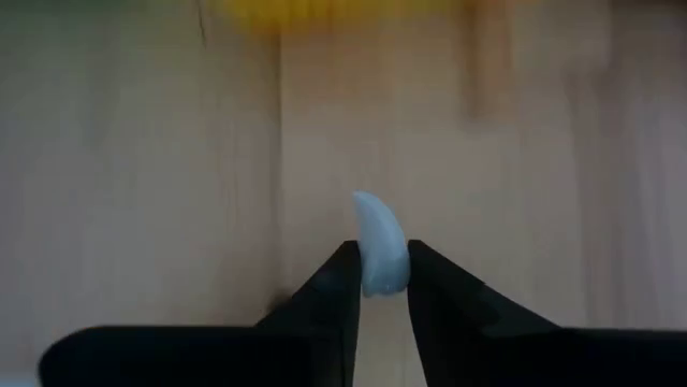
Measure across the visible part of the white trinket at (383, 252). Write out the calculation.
Physical size: about 3.1 cm
Opposite edges: (378, 198), (387, 294)
Apparent size = sqrt((387 - 378)^2 + (294 - 198)^2) = 96 px
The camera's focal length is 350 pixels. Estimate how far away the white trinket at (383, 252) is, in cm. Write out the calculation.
Distance = focal length * physical size / apparent size = 350 * 3.1 / 96 = 11.3 cm
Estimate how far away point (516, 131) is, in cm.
13.5
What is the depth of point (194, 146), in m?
0.13
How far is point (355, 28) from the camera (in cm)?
13.8
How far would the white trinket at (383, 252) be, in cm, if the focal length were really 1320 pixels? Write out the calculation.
Distance = focal length * physical size / apparent size = 1320 * 3.1 / 96 = 42.6 cm
